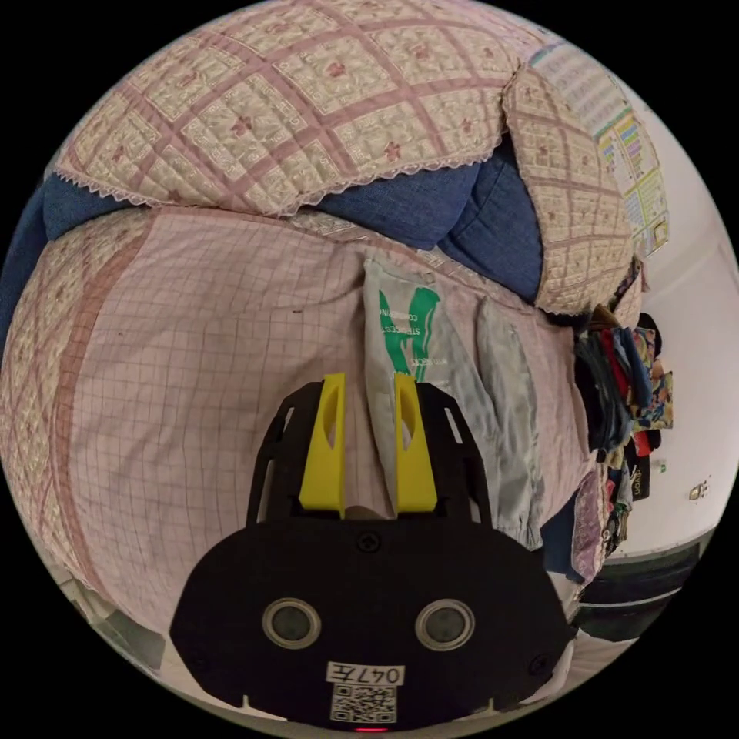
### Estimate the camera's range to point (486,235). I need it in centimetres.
Approx. 52.3 cm.

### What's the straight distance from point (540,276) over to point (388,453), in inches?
Approx. 31.9 in.

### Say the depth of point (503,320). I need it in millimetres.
Approx. 611 mm.

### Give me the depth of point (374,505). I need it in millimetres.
Approx. 275 mm.

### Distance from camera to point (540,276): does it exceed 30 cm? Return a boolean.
True

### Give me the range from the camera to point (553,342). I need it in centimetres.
Approx. 80.0 cm.

